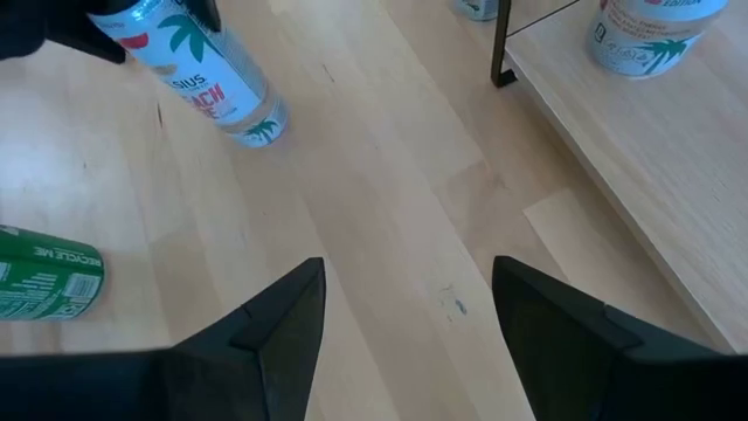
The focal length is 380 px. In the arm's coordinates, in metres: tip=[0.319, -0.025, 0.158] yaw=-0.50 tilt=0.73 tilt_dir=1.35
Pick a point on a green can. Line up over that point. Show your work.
Green can: pixel (48, 275)
Going straight down, the gripper lands at: (448, 318)
Gap right in the image ~ -0.278 m
Gap up in the image ~ 0.028 m
Image right, in the arm's axes = (cos(yaw), sin(yaw)) = (cos(-0.50), sin(-0.50)) = (0.878, -0.479)
Image up, in the arm's axes = (-sin(yaw), cos(yaw)) = (0.479, 0.878)
Move = gap right * image right + gap up * image up = -0.278 * (0.878, -0.479) + 0.028 * (0.479, 0.878) = (-0.231, 0.158) m
New position = tip + move = (0.319, -0.025) + (-0.231, 0.158) = (0.088, 0.133) m
Length of the move = sqrt((-0.231)**2 + 0.158**2) = 0.280 m
Lined up already (within 0.02 m)? 0.280 >= 0.02, so no
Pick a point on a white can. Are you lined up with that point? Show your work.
White can: pixel (643, 34)
Going straight down, the gripper lands at: (448, 318)
Gap right in the image ~ 0.119 m
Gap up in the image ~ 0.141 m
Image right, in the arm's axes = (cos(yaw), sin(yaw)) = (cos(-0.50), sin(-0.50)) = (0.878, -0.479)
Image up, in the arm's axes = (-sin(yaw), cos(yaw)) = (0.479, 0.878)
Move = gap right * image right + gap up * image up = 0.119 * (0.878, -0.479) + 0.141 * (0.479, 0.878) = (0.172, 0.067) m
New position = tip + move = (0.319, -0.025) + (0.172, 0.067) = (0.491, 0.042) m
Length of the move = sqrt(0.172**2 + 0.067**2) = 0.185 m
Lined up (within 0.02 m)? 0.185 >= 0.02, so no
